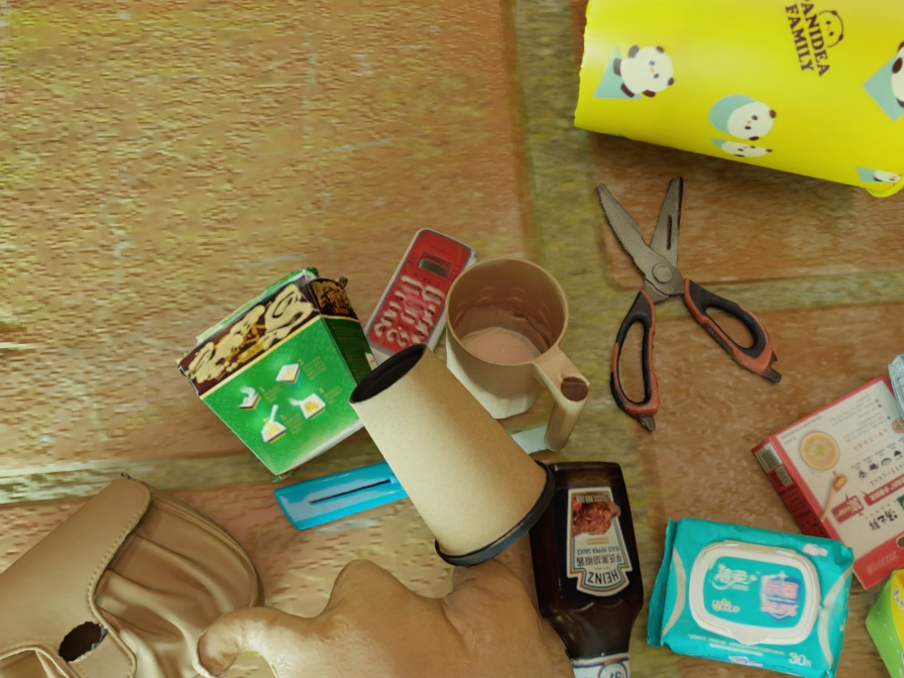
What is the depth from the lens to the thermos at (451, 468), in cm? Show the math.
Opposite edges: (363, 379), (519, 539)
Physical span across the line of sight: about 14.5 cm
Span in pixels = sqrt((519 - 363)^2 + (539 - 379)^2) = 223 px
Focal length: about 910 px
Depth = focal length * physical span / span in pixels = 910 * 14.5 / 223 = 59.2 cm
